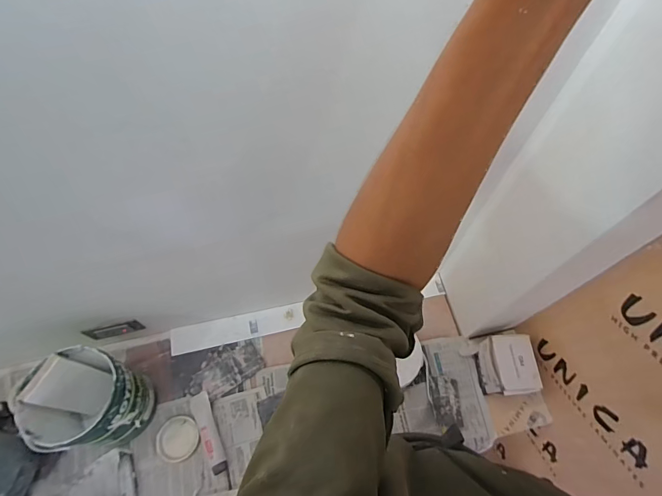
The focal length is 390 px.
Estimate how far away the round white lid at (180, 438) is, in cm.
85.8
